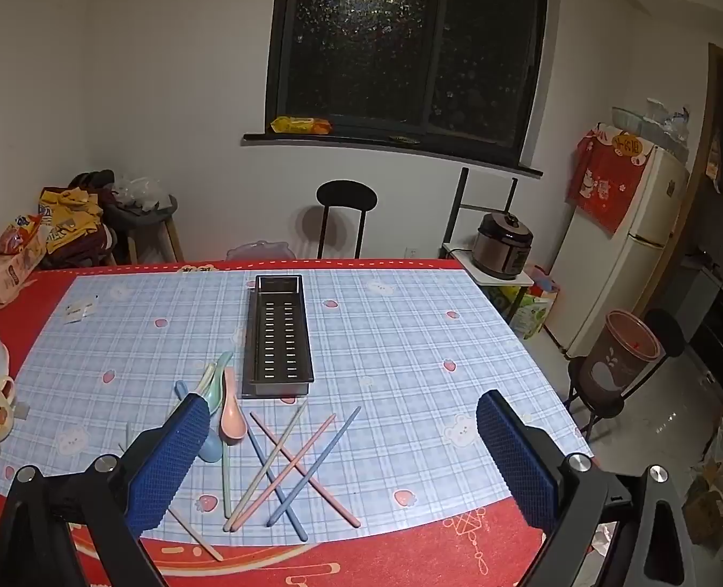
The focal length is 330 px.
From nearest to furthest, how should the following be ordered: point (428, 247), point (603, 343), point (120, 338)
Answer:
point (120, 338), point (603, 343), point (428, 247)

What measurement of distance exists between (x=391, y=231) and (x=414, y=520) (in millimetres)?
1474

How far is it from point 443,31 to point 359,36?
0.430 m

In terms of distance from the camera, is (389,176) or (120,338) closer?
(120,338)

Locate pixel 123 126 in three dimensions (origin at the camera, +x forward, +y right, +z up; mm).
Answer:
(1022, -1017, 739)

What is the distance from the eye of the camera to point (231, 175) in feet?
4.315

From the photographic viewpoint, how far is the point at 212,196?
1.339 meters

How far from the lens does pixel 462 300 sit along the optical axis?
2.553ft

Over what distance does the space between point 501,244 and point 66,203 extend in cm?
181.2

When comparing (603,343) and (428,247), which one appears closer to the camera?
(603,343)

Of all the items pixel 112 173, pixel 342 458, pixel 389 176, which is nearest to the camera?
pixel 342 458

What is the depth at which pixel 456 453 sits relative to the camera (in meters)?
0.444

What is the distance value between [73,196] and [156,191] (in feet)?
1.146

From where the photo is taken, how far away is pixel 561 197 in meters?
1.799

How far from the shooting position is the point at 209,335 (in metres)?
0.566

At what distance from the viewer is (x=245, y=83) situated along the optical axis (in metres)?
1.103

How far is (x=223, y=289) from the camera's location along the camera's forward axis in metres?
0.684

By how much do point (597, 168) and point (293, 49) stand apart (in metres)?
1.705

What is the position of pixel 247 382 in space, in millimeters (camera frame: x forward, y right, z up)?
(500, -184, -144)

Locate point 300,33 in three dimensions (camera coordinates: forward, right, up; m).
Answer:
(1.095, -0.244, 1.140)

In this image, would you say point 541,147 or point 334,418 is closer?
point 334,418

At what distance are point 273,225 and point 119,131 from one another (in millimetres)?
883

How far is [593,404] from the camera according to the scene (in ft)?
3.028
